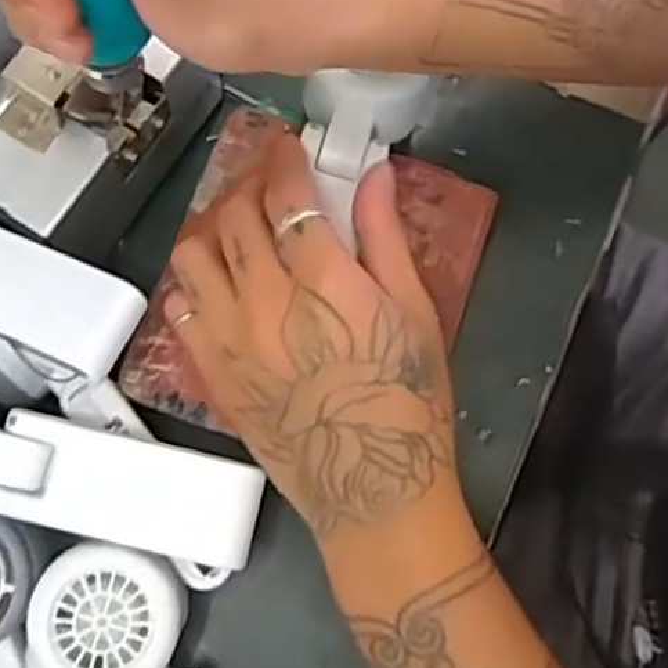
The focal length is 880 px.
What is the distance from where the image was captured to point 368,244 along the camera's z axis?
1.170ft

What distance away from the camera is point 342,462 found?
1.065 feet

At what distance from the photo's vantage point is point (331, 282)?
12.39 inches

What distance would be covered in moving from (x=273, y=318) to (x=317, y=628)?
0.519 ft

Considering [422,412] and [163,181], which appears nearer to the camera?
[422,412]

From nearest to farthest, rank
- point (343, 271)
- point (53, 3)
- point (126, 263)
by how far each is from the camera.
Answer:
point (53, 3), point (343, 271), point (126, 263)

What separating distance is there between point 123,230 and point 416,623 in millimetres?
226

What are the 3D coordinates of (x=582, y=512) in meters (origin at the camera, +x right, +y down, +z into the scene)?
(0.143, 0.101, 0.539)

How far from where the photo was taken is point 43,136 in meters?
0.354

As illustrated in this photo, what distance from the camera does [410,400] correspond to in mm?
325

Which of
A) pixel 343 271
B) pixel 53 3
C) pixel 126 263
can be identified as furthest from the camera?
pixel 126 263

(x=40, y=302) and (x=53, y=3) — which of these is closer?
(x=53, y=3)

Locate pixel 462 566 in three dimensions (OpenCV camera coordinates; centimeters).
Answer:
(4.5, 8.1, 32.9)

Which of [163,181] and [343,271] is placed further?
[163,181]

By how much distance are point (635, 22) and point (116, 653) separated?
0.310m

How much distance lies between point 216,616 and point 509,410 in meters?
0.159

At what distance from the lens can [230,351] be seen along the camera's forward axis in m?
0.329

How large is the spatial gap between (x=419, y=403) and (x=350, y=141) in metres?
0.130

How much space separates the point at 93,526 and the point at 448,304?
0.172 meters

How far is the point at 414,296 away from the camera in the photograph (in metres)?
0.350

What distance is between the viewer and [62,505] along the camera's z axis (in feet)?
1.105

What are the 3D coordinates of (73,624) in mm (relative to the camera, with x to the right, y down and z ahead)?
(-99, 109, 344)

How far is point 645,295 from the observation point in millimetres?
590
